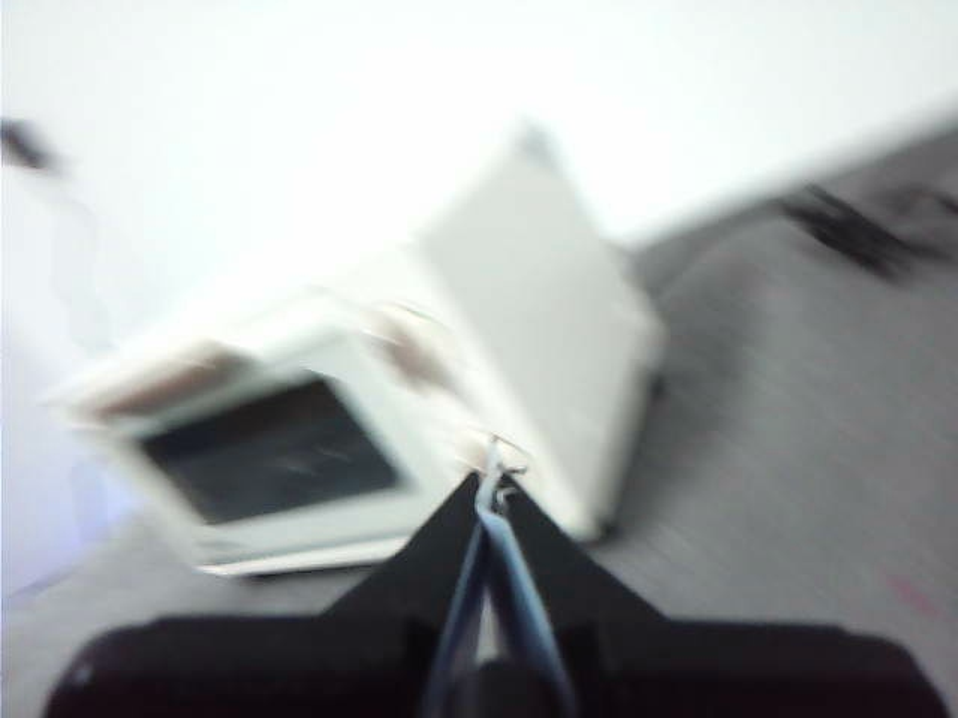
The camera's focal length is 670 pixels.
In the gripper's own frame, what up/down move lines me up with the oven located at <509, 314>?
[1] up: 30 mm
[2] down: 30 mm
2
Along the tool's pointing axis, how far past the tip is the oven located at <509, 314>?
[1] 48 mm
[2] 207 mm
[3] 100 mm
2
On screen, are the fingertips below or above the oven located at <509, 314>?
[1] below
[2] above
1
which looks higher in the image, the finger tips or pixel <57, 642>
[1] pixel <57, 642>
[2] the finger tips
2
